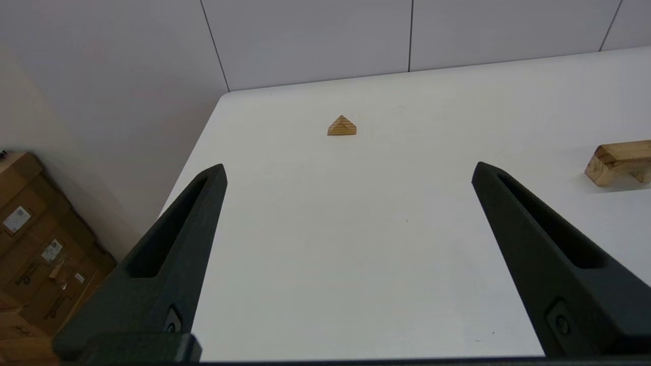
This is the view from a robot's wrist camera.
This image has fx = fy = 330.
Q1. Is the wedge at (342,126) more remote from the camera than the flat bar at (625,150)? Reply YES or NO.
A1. YES

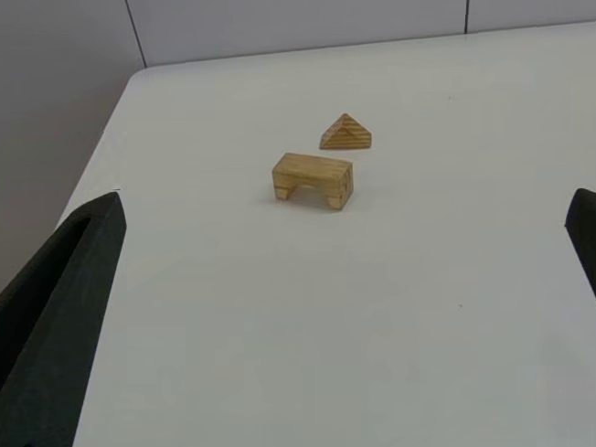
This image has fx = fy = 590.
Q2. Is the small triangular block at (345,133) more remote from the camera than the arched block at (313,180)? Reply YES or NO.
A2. YES

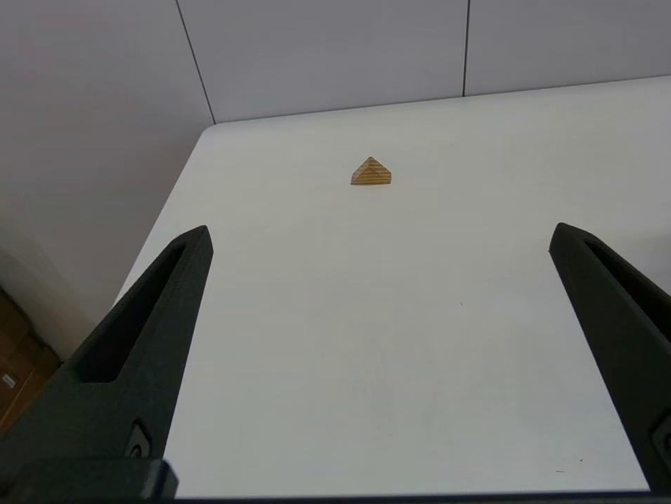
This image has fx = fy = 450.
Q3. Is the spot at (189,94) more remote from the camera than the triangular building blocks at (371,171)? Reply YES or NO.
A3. YES

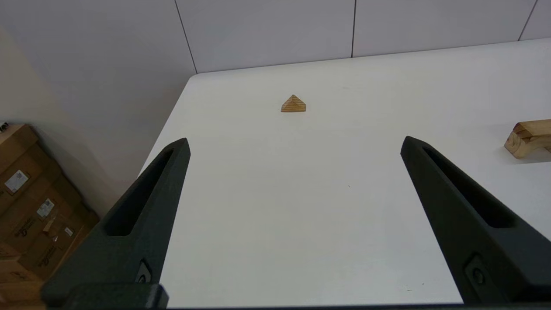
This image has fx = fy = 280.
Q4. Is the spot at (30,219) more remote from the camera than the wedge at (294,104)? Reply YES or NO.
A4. YES

